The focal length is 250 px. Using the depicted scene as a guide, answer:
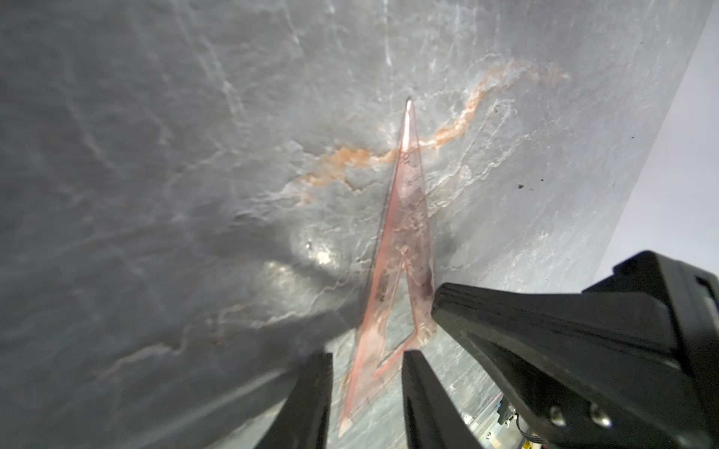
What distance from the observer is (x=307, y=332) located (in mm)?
87

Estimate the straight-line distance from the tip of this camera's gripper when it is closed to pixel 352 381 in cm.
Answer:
2.4

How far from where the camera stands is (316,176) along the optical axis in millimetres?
71

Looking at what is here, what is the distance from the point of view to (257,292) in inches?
2.80

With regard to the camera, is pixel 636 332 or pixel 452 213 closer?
pixel 636 332

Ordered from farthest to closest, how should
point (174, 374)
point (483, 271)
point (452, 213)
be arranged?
point (483, 271)
point (452, 213)
point (174, 374)

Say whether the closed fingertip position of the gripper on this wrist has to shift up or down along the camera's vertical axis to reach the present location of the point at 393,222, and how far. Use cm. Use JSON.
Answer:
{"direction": "up", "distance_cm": 5.0}

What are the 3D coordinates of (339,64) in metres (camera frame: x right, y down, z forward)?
(-0.006, -0.038, 0.065)

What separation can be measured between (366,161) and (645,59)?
1.101 ft

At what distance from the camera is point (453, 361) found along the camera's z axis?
0.586 feet

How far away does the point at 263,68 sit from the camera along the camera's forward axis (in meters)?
0.06

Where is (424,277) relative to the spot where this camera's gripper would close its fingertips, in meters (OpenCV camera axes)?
(0.030, -0.026, 0.026)

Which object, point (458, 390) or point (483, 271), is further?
point (458, 390)

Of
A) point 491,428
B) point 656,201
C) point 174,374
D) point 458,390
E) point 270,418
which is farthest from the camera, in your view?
point 656,201

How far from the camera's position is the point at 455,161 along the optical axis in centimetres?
10.7

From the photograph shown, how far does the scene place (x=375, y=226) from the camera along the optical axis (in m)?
0.09

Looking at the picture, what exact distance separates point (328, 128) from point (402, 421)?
0.17 metres

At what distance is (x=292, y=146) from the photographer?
64mm

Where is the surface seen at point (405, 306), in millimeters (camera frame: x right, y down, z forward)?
(21, 38, 120)

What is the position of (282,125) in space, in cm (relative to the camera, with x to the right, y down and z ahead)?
(-1.9, -2.2, 6.1)

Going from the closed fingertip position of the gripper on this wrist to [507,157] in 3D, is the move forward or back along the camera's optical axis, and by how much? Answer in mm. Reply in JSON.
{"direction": "forward", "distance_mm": 38}

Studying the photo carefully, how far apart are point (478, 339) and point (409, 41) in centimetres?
11.1

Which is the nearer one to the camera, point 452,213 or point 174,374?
point 174,374

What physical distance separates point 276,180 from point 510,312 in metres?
0.10

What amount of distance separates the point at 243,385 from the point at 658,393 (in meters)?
0.12

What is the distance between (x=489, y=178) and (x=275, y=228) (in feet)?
0.36

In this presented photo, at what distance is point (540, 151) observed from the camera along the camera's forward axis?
15.7 cm
